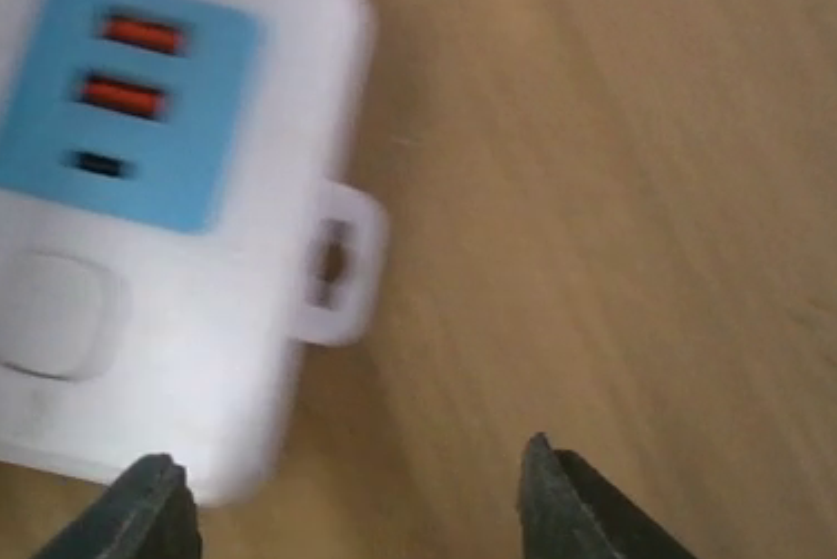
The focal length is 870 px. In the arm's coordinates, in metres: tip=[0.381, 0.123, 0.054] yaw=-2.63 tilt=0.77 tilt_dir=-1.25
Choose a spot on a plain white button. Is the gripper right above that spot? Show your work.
Plain white button: pixel (47, 312)
Spot straight below the gripper: (309, 492)
Offset right in the image ≈ -0.037 m
Offset up in the image ≈ 0.023 m
Image right, in the arm's axes = (cos(yaw), sin(yaw)) = (cos(-2.63), sin(-2.63)) = (-0.872, -0.490)
Image up, in the arm's axes = (-sin(yaw), cos(yaw)) = (0.490, -0.872)
Move = offset right × image right + offset up × image up = -0.037 × (-0.872, -0.490) + 0.023 × (0.490, -0.872) = (0.044, -0.002) m
Target = tip + move = (0.381, 0.123) + (0.044, -0.002) = (0.425, 0.121) m
Length of the move = √(0.044² + (-0.002)²) = 0.044 m
Lined up (within 0.02 m)? 0.044 ≥ 0.02, so no
